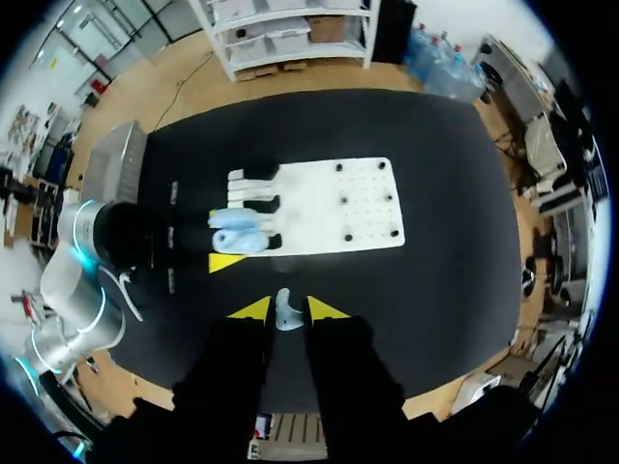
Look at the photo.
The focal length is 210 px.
Q1. Pixel x=141, y=183 — depth in millimeters?
A1. About 386 mm

Q2. What's the camera depth reading for pixel x=383, y=304 in millimeters?
A2. About 301 mm

Q3. At what distance from the camera does pixel x=362, y=302 appear in millimeters?
A3. About 305 mm

Q4. Need the closer of pixel x=296, y=173 and pixel x=394, y=74 to the camera.
A4. Pixel x=296, y=173

Q5. dist pixel x=141, y=183 to pixel x=296, y=173 in millimeters?
A5. About 381 mm

